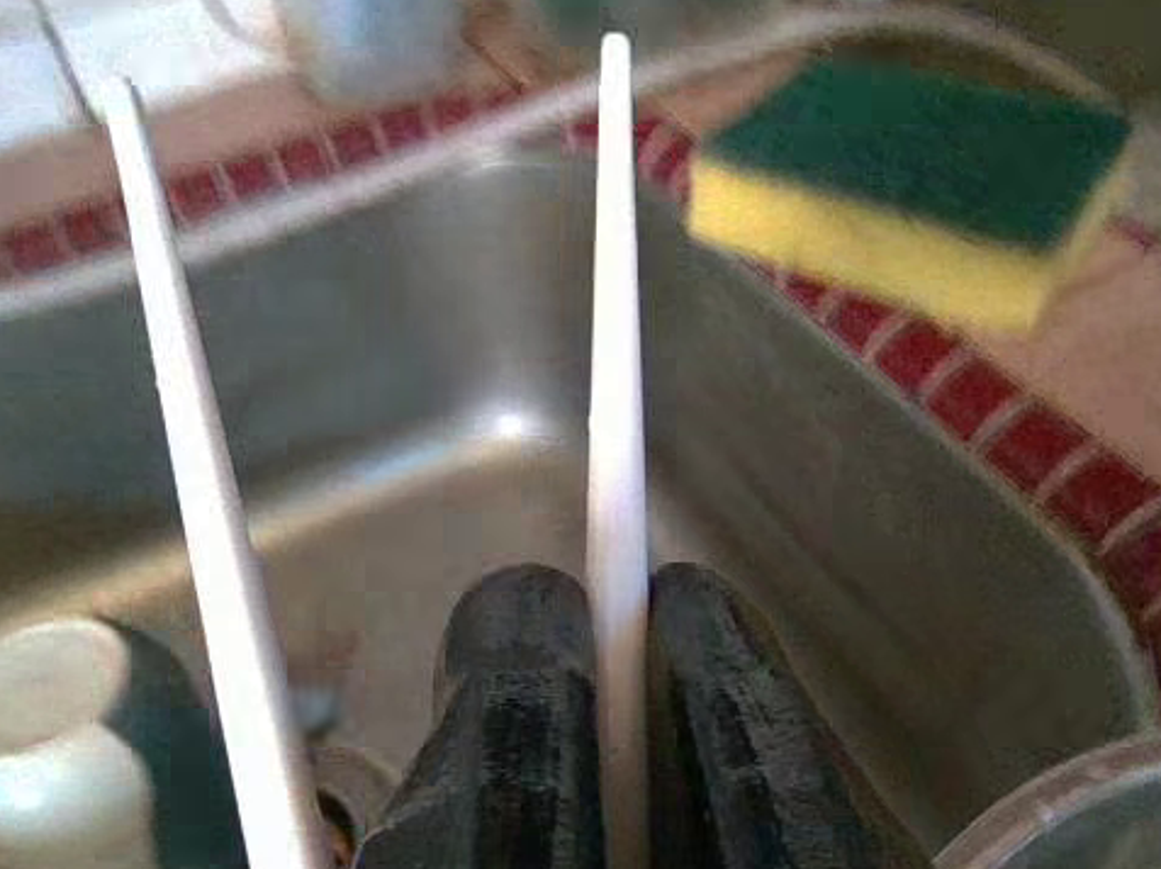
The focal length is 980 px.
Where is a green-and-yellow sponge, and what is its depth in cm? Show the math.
Position in the image: (935, 193)
Opposite edges: (700, 151), (1097, 228)
Size in the image = √((1097 − 700)² + (228 − 151)²) = 404 px
Actual size ≈ 10.0 cm
Distance from the camera = focal length × actual size ÷ size in the image = 980 × 10.0 ÷ 404 = 24.3 cm
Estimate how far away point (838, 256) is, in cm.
25.7
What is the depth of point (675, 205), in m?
0.30
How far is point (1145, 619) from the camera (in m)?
0.19
